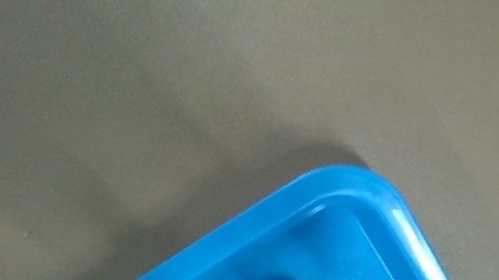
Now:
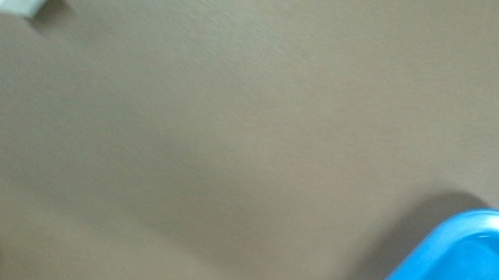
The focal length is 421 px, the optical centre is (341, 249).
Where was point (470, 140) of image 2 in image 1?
[373, 89]
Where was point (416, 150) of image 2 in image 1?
[308, 80]
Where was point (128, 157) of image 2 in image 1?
out of view
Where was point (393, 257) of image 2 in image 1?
[248, 202]
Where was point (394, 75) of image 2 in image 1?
out of view
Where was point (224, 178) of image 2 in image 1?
[45, 27]
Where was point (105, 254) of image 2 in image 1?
out of view
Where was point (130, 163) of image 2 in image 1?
out of view
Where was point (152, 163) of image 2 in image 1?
out of view
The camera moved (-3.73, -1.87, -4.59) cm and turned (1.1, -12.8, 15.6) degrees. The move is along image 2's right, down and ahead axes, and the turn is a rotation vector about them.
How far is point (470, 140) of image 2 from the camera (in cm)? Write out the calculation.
In image 1: (373, 89)
Lens distortion: small
Without the rotation = (373, 89) rotated by (-1.1, 12.8, -15.6) degrees = (424, 78)
Parallax in y = 78 − 140 = -62 px
Pixels from centre = 78 − 249 = -171 px
Depth = (focal length × move down − pixels from centre × move ahead) ÷ parallax = (421 × (-1.87) − (-171) × (-4.59)) ÷ (-62) = (-787.27 − 784.89) ÷ (-62) = -1572.16 ÷ (-62) = 25.4 cm
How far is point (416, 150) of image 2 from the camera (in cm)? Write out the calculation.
In image 1: (308, 80)
Lens distortion: small
Without the rotation = (308, 80) rotated by (-1.1, 12.8, -15.6) degrees = (358, 92)
Parallax in x = 358 − 416 = -58 px
Pixels from centre = 358 − 341 = 17 px
Depth = (focal length × move right − pixels from centre × move ahead) ÷ parallax = (421 × (-3.73) − 17 × (-4.59)) ÷ (-58) = (-1570.33 − (-78.03)) ÷ (-58) = -1492.3 ÷ (-58) = 25.7 cm
